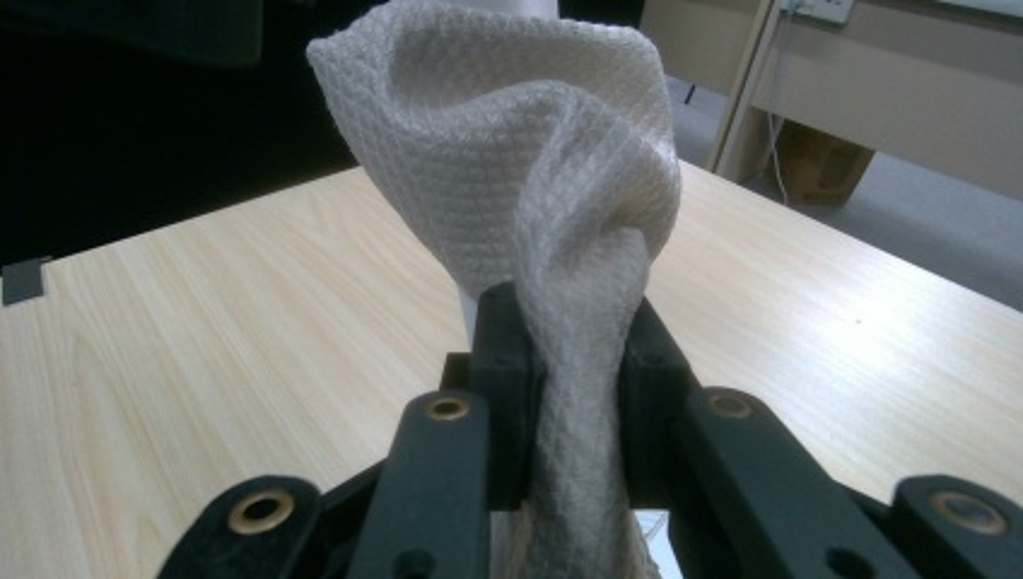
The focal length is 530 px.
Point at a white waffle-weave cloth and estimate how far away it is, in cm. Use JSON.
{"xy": [519, 158], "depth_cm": 9.1}
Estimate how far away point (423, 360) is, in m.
0.323
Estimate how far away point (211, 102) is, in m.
0.662
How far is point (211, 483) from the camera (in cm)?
25.4
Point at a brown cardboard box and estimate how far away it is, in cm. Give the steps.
Position in the image: (828, 162)
Opposite edges: (779, 157), (857, 183)
Size in the image = sqrt((857 - 779)^2 + (183 - 157)^2) = 82 px
Actual size: about 26.6 cm
Distance from the camera = focal length * actual size / size in the image = 530 * 26.6 / 82 = 171.9 cm
